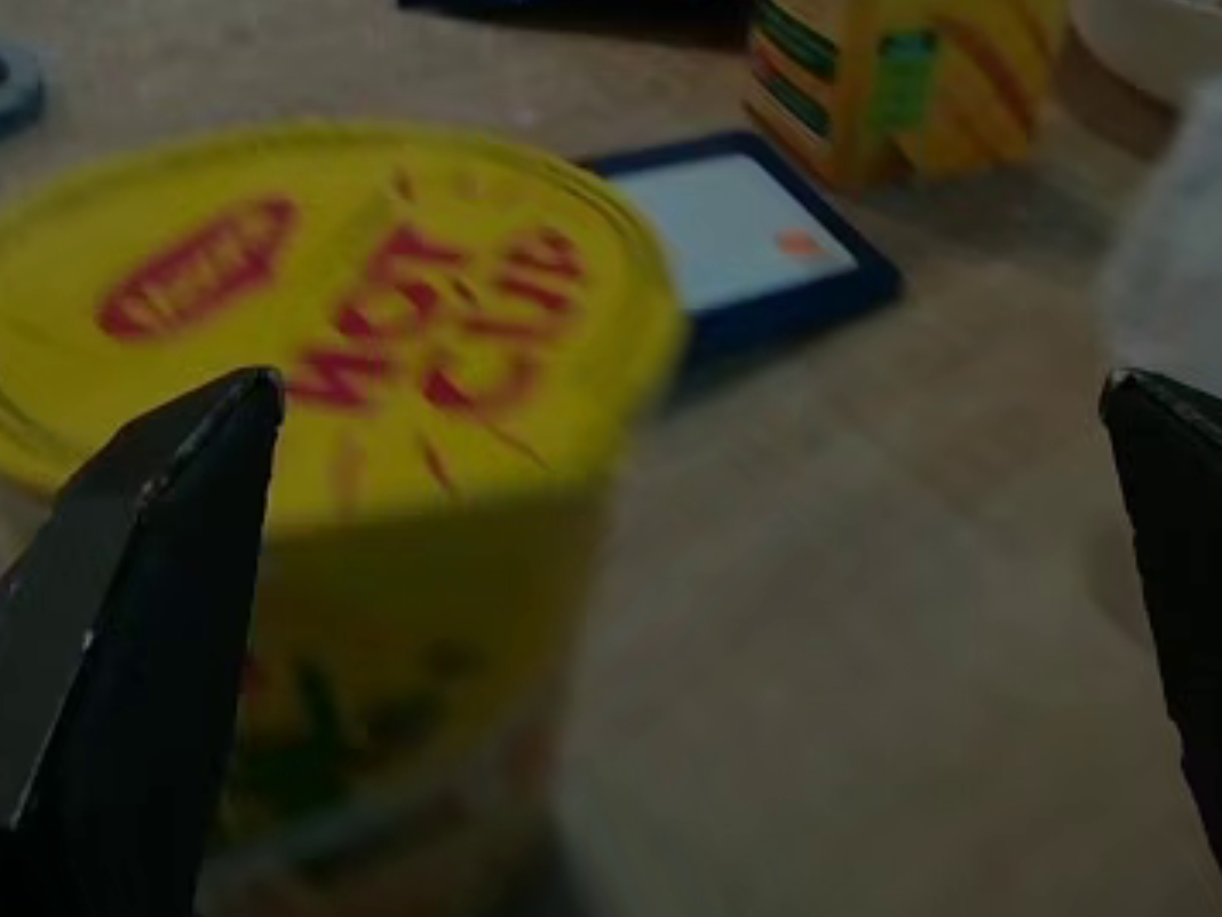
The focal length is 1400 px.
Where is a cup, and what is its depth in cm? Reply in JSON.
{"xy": [317, 568], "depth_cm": 14.3}
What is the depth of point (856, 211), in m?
0.406
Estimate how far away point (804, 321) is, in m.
0.349
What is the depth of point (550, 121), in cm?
44.7
